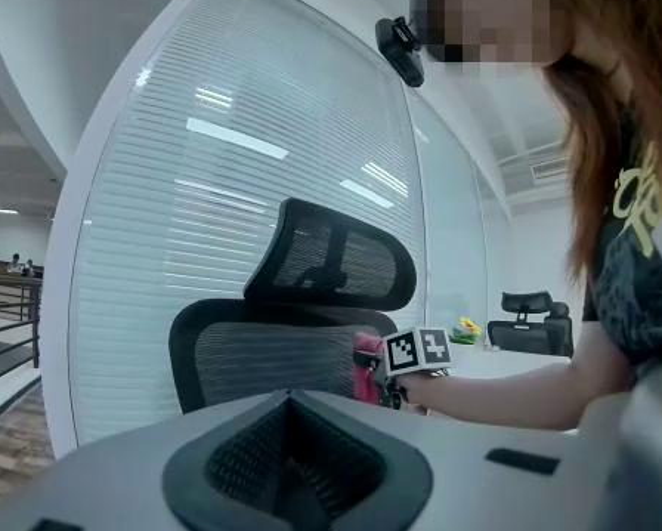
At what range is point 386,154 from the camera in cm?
86.6

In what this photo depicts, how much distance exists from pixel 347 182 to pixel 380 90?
0.695 m

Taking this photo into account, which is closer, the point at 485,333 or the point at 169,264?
the point at 169,264

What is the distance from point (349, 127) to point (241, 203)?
52.8cm

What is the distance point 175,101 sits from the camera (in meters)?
0.356

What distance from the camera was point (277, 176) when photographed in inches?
20.24

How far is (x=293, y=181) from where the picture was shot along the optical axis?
21.47 inches

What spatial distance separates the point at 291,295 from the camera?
331 mm

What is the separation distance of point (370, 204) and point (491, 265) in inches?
66.40

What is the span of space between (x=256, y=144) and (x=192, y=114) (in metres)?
0.165

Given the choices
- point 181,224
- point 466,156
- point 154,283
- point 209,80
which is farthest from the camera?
point 466,156

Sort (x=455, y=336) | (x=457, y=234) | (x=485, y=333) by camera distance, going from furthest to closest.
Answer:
(x=485, y=333) → (x=457, y=234) → (x=455, y=336)

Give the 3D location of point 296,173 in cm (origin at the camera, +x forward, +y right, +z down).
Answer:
(55.5, -8.4, -24.0)

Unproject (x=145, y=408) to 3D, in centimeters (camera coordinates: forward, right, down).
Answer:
(26.1, -31.4, 25.6)

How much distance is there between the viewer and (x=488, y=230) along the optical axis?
189.5 cm

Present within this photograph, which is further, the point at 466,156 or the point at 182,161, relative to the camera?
the point at 466,156

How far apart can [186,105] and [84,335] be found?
51.5 centimetres

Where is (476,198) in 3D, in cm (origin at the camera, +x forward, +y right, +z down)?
(173.8, 122.3, -55.0)

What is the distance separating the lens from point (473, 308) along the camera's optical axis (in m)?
1.389

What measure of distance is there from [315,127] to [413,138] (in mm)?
673

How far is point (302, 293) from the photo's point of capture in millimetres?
344

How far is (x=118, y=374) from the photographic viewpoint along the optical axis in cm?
24.3

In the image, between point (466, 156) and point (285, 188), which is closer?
point (285, 188)
